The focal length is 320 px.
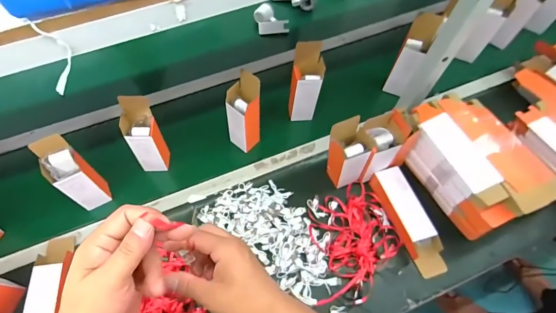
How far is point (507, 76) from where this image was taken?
1.082 m

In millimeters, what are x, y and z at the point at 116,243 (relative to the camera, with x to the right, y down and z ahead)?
(-144, 77, 281)

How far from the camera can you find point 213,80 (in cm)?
98.6

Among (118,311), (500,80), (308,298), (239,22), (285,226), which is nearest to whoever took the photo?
(118,311)

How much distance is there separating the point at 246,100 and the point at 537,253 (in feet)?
5.697

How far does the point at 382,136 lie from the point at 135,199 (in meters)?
0.692

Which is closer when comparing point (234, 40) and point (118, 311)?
point (118, 311)

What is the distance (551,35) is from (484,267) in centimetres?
87.3

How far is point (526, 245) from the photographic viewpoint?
2.926ft

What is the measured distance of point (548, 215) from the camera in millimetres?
879

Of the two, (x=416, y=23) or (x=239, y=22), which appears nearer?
(x=416, y=23)

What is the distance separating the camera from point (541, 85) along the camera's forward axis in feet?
3.235

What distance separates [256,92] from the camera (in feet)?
2.417

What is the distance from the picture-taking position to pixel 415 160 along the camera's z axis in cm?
83.6

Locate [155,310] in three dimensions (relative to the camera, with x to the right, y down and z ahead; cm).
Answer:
(-25.1, 31.4, 65.7)

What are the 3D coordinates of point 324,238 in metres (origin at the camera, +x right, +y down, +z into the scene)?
(0.108, 0.193, 0.790)

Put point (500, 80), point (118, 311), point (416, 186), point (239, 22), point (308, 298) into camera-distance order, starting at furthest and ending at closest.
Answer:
point (239, 22) > point (500, 80) > point (416, 186) > point (308, 298) > point (118, 311)

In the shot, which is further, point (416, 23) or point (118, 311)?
point (416, 23)

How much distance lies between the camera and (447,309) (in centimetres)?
147.5

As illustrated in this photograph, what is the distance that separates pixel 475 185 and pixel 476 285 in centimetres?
109.0

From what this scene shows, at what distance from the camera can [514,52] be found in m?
1.227

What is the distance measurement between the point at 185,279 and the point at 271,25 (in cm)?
97.2

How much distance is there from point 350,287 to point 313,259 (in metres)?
0.095
